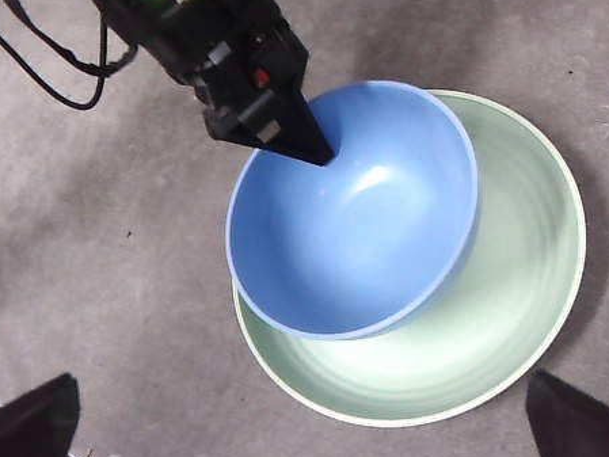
Could you estimate how far the bowl located at (351, 214) is from the camera (centimeters)? No need to be exact.
Around 36 centimetres.
Does the end effector need a leftward or rightward shift to align with the plate located at (509, 315)?
Right.
Sideways adjustment for the bowl located at (351, 214) (centimeters)? No need to be exact.
I'd say 3 centimetres to the right.
Along the direction of approach, how far does the plate located at (509, 315) lie ahead of the tips (centimeters)? No need to be exact.
It's 18 centimetres.
